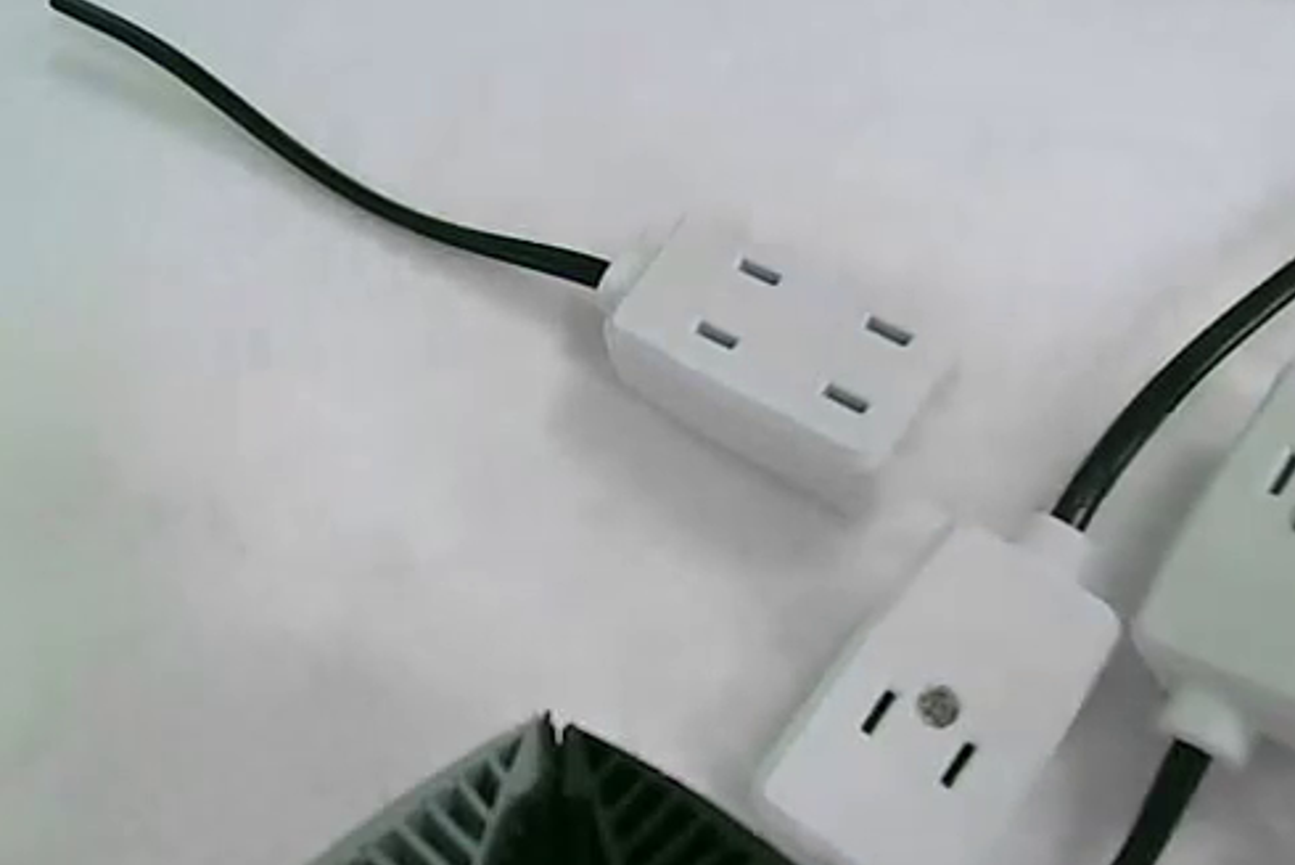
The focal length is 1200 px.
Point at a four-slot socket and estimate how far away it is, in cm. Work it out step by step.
Location: (780, 353)
Edge pixels: (714, 439), (803, 271)
Span in the image = √((803 − 714)² + (439 − 271)²) = 190 px
Real span ≈ 2.5 cm
Distance from the camera = focal length × real span ÷ span in the image = 1200 × 2.5 ÷ 190 = 15.8 cm
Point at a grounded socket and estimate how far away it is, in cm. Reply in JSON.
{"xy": [936, 715], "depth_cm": 14.1}
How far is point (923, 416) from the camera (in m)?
0.167
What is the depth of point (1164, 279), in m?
0.168
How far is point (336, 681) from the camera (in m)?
0.167
